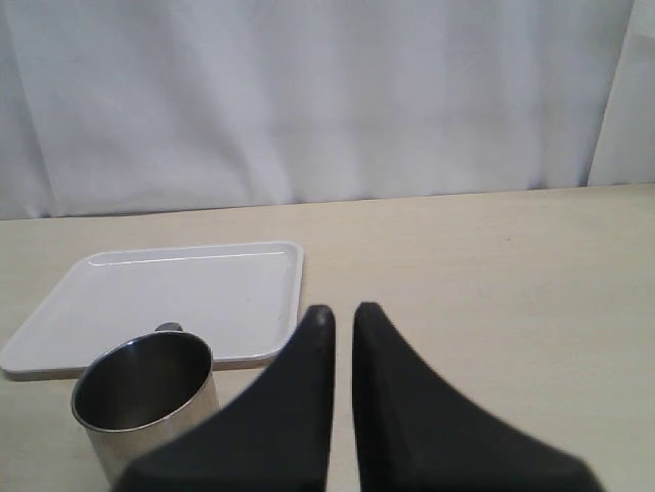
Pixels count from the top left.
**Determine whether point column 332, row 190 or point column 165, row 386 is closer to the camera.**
Point column 165, row 386, it seems.

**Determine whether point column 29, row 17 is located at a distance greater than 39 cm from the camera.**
Yes.

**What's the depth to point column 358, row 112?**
Its depth is about 66.9 cm.

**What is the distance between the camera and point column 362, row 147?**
Around 69.5 cm.

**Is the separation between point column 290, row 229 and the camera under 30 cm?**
No.

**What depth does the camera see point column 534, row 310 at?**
48.3 cm or so.

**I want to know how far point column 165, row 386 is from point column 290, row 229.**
Best guess: 33.3 cm.

